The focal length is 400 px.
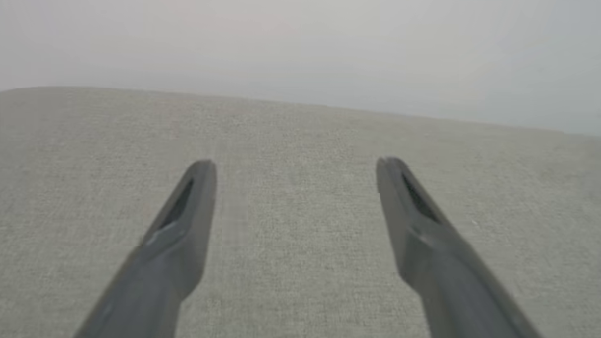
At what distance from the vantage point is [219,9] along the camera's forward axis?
516 mm

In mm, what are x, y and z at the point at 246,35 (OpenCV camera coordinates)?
(-77, -186, 543)

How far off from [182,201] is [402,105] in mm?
591

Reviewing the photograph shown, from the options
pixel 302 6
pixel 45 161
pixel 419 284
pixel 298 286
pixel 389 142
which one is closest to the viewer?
pixel 419 284

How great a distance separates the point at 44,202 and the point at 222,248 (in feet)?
0.425

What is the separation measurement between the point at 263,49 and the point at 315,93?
0.107m

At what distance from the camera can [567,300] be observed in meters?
0.268

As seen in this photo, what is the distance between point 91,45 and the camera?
0.535 m

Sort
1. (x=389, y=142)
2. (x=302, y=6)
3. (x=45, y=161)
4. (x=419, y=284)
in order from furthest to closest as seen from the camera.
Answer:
(x=302, y=6) > (x=389, y=142) > (x=45, y=161) > (x=419, y=284)

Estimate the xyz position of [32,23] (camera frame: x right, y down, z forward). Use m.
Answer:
(-0.361, -0.193, 0.509)

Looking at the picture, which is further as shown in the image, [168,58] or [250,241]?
[168,58]

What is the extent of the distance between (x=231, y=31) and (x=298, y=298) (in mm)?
406

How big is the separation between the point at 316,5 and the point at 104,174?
1.170ft

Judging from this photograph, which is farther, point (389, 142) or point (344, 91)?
point (344, 91)

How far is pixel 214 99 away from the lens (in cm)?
42.1

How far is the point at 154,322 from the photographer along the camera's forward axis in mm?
72

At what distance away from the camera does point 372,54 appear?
57.9cm

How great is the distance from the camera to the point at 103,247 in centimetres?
25.4

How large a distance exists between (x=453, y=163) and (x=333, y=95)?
0.922 ft

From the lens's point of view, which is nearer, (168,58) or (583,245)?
(583,245)

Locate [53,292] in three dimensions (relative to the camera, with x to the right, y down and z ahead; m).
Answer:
(-0.136, 0.067, 0.229)

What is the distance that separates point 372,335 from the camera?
233mm

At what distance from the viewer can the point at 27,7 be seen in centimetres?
49.4
